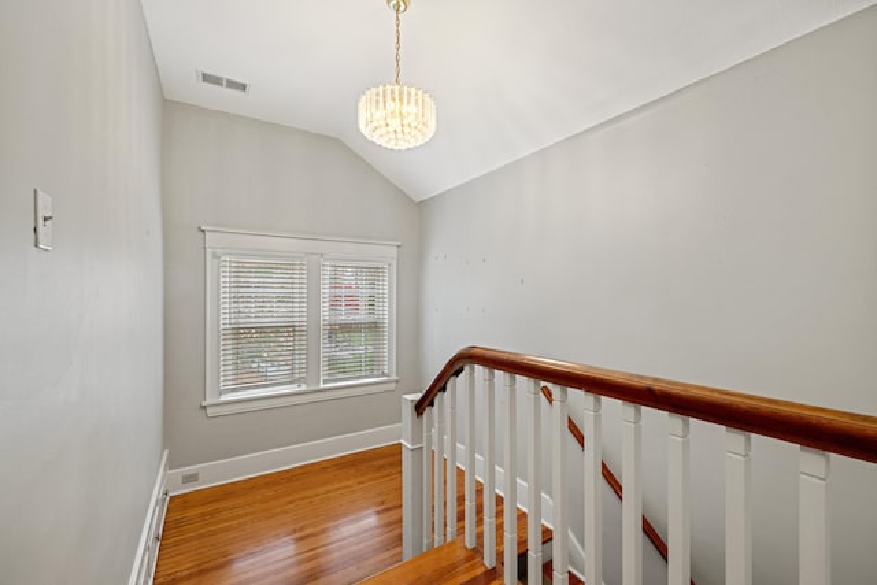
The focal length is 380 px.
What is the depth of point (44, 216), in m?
0.79
